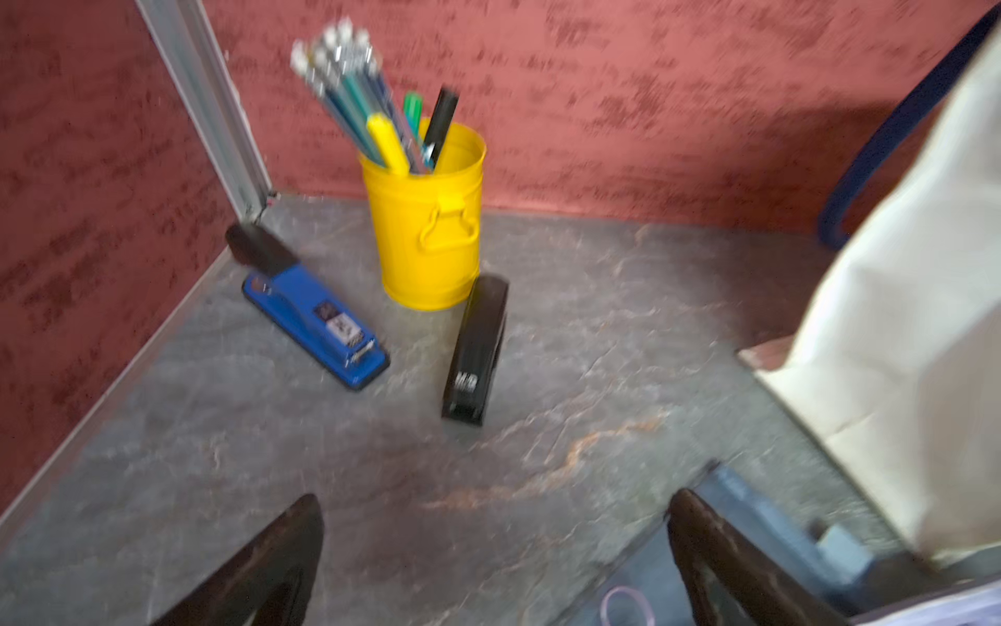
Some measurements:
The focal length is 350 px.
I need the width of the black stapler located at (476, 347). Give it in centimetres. Maybe 3.0 centimetres.
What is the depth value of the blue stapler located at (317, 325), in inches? I'd say 9.3 inches.
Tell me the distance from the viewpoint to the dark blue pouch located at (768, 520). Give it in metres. Its depth is about 0.215 metres.
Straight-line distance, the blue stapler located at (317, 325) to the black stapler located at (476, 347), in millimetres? roughly 108 millimetres
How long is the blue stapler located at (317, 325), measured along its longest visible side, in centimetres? Roughly 15.1 centimetres.
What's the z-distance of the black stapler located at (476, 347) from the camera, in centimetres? About 23.7 centimetres from the camera.
